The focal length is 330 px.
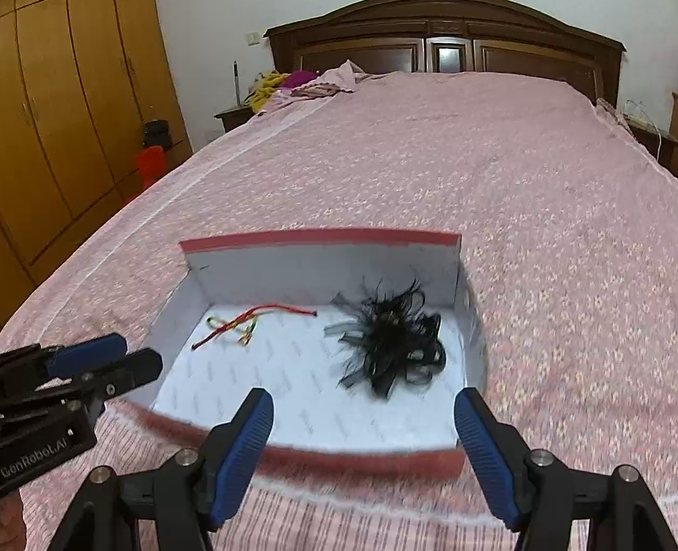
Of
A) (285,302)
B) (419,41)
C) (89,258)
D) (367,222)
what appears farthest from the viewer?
(419,41)

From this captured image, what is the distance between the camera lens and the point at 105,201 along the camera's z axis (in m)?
1.643

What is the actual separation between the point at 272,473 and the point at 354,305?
17.3 centimetres

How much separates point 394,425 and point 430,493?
0.057m

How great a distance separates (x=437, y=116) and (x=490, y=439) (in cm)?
96.3

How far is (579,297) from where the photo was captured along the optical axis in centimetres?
25.7

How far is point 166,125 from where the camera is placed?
1.898 m

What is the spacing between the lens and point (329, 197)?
1.638 feet

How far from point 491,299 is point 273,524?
26.1 cm

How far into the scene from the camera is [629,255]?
284mm

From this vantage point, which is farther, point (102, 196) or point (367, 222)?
point (102, 196)

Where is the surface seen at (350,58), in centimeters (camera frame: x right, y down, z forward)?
(4.1, -122.5, 153.3)

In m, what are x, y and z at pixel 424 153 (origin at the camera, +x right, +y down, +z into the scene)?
(0.167, -0.248, 0.607)

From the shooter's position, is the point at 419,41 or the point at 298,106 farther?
the point at 419,41

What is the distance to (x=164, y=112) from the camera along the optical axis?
6.379 feet

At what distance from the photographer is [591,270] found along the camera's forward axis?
0.925 feet

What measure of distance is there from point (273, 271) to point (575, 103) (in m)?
1.510

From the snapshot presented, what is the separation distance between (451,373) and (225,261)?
0.237m

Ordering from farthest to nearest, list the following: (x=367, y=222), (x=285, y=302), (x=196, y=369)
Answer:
1. (x=367, y=222)
2. (x=285, y=302)
3. (x=196, y=369)

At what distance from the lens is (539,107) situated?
3.035 feet

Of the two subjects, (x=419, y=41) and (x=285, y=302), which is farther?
(x=419, y=41)

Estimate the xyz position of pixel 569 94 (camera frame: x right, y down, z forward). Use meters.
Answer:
(1.035, -0.886, 1.059)

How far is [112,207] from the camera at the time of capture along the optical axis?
1.710 meters
